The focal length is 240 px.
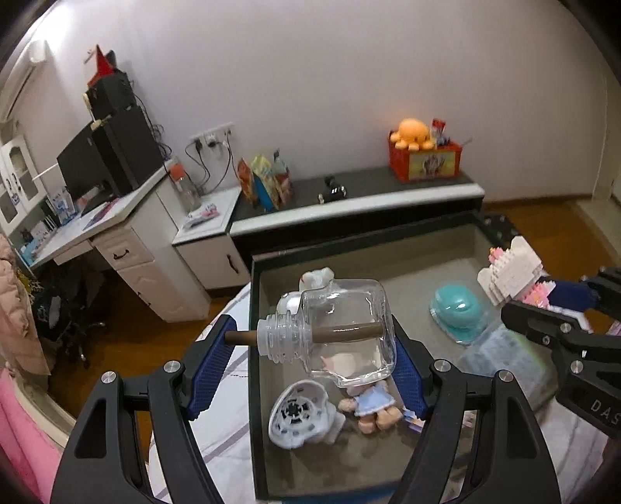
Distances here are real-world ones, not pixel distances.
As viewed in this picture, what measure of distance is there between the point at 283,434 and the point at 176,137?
1322 mm

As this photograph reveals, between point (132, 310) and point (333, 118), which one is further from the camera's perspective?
point (132, 310)

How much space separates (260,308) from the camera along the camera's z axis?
9.31 inches

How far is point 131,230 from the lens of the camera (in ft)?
2.462

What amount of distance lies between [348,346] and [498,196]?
1.812m

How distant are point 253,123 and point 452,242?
3.476 feet

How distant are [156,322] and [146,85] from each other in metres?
1.367

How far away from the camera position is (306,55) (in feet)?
2.566

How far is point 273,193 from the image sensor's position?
3.319ft

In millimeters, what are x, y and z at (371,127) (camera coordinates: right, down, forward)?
(327, -629, 1023)

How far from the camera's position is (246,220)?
1030mm

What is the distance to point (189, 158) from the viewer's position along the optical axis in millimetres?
1087

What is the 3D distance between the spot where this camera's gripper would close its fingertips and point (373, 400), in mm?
97

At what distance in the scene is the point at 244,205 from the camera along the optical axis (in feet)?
3.672

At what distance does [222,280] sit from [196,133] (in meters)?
0.778

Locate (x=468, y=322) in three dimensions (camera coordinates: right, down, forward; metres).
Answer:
(0.151, 0.062, 0.178)

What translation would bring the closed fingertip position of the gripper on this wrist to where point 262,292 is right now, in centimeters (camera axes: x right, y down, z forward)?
(-4.7, 0.6, 13.4)

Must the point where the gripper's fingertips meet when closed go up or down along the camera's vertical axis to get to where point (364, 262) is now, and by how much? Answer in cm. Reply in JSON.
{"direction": "up", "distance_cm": 2.7}

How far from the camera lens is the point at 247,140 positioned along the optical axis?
3.473 feet

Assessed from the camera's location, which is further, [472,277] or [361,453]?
[472,277]

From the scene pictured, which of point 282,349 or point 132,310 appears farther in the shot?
point 132,310

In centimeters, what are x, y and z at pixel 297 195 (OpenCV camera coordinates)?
(-3.6, -27.5, 108.1)

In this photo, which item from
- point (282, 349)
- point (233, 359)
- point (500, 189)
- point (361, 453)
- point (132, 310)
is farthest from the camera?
point (132, 310)

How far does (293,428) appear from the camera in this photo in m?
0.142

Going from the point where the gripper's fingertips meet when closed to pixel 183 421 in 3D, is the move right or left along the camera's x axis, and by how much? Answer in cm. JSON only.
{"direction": "left", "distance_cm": 3.5}

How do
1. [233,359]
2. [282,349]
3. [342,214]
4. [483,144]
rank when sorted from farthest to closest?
[483,144] > [342,214] > [233,359] > [282,349]

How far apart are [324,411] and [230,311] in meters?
0.181
